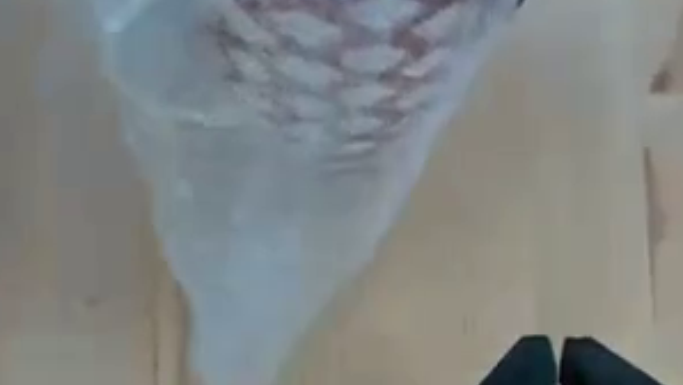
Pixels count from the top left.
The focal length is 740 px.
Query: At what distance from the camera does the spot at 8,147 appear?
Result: Roughly 28 cm from the viewpoint.
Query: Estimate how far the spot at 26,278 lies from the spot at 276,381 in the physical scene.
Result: 9 cm or so.
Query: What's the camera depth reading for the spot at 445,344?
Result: Looks like 26 cm.
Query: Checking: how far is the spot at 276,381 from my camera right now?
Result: Depth: 26 cm.
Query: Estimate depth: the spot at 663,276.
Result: 26 cm.
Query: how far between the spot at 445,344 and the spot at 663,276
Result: I'd say 9 cm.
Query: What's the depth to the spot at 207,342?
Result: I'd estimate 26 cm.
